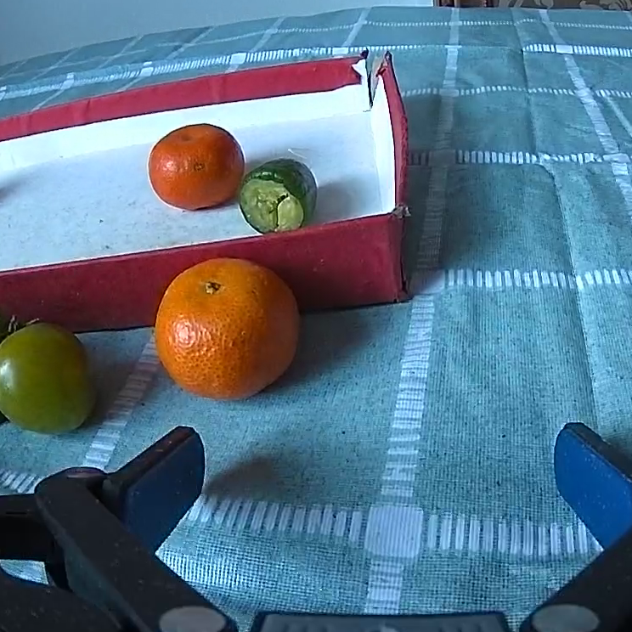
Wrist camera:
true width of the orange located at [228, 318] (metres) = 0.042
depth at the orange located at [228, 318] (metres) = 0.172
